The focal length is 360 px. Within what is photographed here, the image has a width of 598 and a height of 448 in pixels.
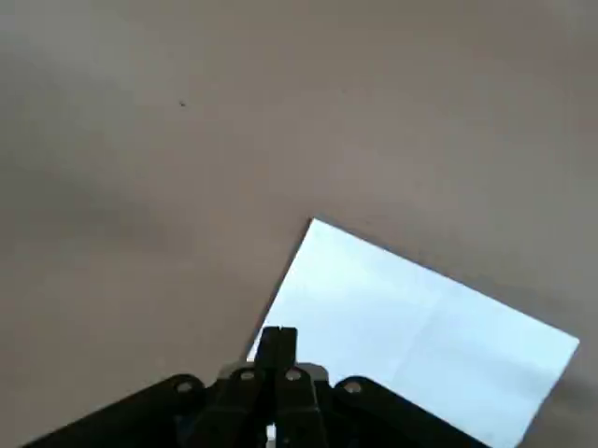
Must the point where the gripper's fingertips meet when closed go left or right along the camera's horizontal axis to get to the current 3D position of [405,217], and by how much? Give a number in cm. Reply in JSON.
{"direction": "right", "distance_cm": 10.1}

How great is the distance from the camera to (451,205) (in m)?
0.324

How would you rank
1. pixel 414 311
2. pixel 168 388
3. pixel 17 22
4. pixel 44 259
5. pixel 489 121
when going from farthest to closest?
pixel 414 311, pixel 489 121, pixel 44 259, pixel 17 22, pixel 168 388

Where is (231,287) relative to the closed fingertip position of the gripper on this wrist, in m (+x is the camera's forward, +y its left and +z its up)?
(0.158, 0.052, 0.000)

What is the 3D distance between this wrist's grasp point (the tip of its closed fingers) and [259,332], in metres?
0.177

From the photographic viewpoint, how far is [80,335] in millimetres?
306

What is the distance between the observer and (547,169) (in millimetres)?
328

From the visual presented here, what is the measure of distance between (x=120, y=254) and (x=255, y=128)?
151mm

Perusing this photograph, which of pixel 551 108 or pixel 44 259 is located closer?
pixel 44 259

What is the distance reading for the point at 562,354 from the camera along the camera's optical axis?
372 mm

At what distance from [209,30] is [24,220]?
0.673 feet

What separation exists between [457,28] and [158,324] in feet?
1.152

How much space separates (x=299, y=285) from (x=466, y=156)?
185 millimetres

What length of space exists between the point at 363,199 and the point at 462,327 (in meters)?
0.164

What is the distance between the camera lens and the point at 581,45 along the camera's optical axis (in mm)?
306

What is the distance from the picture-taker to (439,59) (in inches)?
11.61

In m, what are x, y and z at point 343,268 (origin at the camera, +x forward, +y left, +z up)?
(0.323, -0.038, -0.035)

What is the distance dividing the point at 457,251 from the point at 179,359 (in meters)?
0.271

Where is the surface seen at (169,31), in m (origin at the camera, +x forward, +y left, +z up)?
(0.265, 0.097, 0.146)

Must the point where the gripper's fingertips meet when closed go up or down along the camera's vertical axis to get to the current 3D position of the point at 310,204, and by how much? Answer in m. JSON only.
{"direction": "up", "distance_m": 0.071}

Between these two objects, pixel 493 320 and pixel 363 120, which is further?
pixel 493 320

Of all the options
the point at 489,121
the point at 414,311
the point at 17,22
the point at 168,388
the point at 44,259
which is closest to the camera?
the point at 168,388

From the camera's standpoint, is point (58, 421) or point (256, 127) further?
point (58, 421)

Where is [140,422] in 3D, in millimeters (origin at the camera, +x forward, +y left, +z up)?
(89, 40, -48)

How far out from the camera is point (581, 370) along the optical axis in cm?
38.0

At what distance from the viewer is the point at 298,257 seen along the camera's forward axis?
315mm

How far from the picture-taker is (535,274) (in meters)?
0.350
